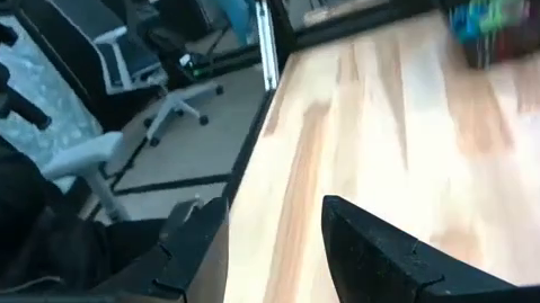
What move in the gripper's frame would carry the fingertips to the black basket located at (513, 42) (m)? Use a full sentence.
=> It's 0.265 m to the right, 0.033 m up and 0.301 m forward.
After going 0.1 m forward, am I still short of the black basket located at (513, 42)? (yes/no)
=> yes
